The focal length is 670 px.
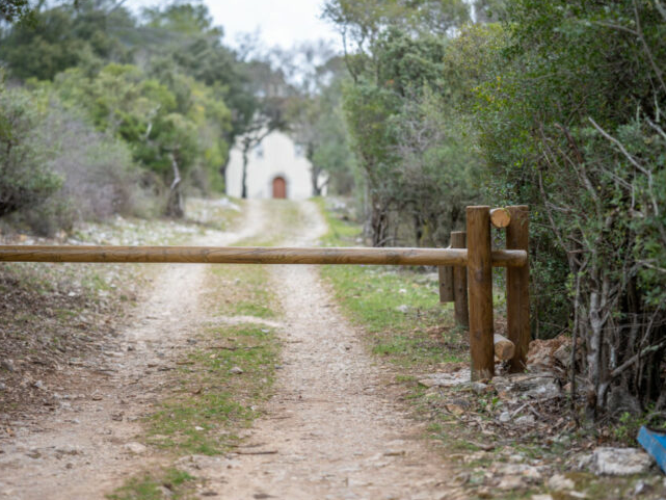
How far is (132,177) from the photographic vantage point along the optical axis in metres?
23.3

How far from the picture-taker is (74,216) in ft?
59.5

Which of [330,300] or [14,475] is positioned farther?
[330,300]

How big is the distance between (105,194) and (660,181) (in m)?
19.3

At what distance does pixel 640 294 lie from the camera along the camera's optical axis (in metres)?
5.05

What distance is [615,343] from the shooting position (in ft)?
16.2

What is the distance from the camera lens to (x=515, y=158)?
6.99m

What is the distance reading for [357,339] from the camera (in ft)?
29.7

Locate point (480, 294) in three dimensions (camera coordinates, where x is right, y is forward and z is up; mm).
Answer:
(1381, 6350, -419)

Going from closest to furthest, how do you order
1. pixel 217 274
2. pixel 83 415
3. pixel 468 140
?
1. pixel 83 415
2. pixel 468 140
3. pixel 217 274

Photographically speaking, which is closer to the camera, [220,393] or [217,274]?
[220,393]

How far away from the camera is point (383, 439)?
5352 millimetres

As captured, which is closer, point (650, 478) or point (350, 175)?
point (650, 478)

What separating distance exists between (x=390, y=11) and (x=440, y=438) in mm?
12558

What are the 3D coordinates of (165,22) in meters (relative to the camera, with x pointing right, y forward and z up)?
(-10.98, 44.16, 14.93)

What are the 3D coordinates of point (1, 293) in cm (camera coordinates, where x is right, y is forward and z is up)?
(-480, 968, -63)

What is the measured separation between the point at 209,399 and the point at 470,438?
2.48m

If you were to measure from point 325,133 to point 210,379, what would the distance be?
29.3 m

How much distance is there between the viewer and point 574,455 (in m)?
4.64

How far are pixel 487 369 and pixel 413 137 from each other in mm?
8493

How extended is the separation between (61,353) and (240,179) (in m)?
41.6

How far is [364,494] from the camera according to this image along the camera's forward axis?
14.3 ft

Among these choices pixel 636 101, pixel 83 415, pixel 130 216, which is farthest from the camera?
pixel 130 216
